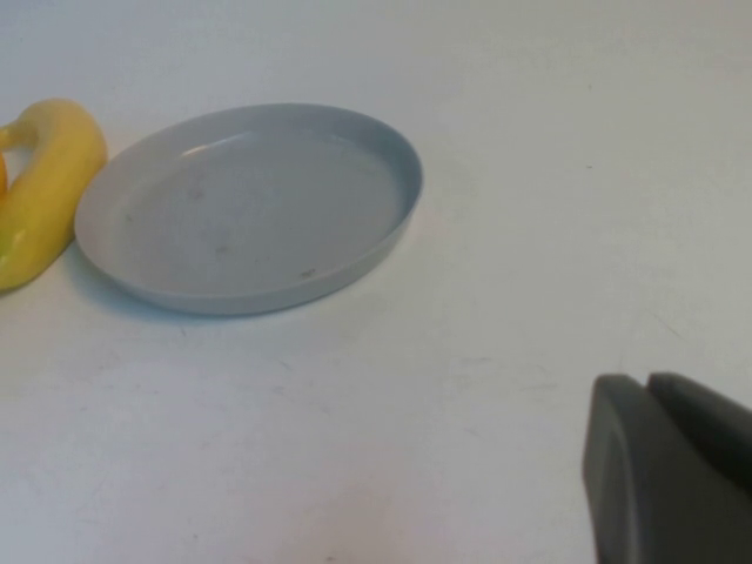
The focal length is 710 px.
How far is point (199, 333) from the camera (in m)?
0.346
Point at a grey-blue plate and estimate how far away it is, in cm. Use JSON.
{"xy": [246, 206], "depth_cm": 41.8}
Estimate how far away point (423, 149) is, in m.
0.455
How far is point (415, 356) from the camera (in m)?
0.321
